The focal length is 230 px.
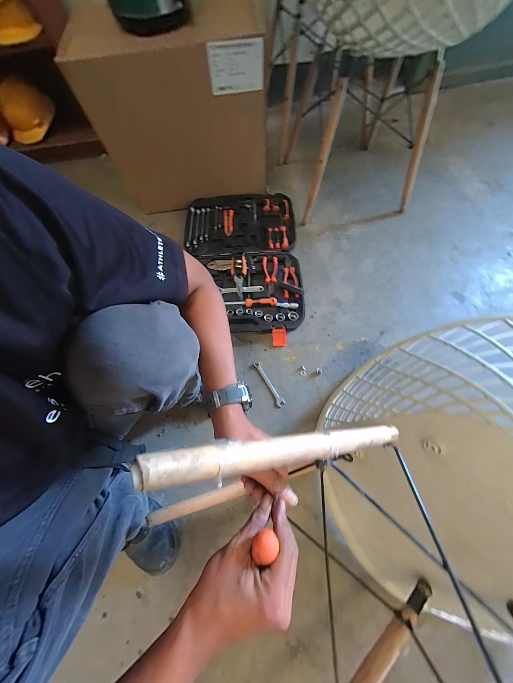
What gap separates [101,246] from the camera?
0.702ft

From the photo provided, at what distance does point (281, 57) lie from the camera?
1.019 meters

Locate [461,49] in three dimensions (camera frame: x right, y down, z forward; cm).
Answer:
(84.5, -120.5, 93.5)

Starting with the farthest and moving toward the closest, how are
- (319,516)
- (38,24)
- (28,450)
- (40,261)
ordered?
(38,24), (319,516), (28,450), (40,261)

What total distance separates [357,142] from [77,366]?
134.9cm

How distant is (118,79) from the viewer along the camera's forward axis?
817mm

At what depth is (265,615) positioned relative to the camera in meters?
0.204

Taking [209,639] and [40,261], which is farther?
[209,639]

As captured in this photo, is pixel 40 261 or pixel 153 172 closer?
pixel 40 261

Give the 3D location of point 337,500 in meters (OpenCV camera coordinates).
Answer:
(0.197, 0.387, 0.550)

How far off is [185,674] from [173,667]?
1.4 centimetres

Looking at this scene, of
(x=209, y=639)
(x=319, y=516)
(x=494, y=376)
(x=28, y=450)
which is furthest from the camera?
(x=319, y=516)

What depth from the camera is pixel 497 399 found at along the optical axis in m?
0.333

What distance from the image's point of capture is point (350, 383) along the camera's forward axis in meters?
0.651

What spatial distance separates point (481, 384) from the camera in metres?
0.362

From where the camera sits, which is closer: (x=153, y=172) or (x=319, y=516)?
(x=319, y=516)

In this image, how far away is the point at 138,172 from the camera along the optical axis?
102.6 centimetres

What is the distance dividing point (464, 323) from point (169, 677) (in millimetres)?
751

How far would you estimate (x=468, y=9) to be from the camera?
0.472 meters

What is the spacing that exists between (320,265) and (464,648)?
3.243 ft

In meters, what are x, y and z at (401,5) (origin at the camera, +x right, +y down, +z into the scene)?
(0.273, -0.633, 0.427)

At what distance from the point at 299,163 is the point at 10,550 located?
4.653ft

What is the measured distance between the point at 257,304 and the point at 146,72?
0.842 meters
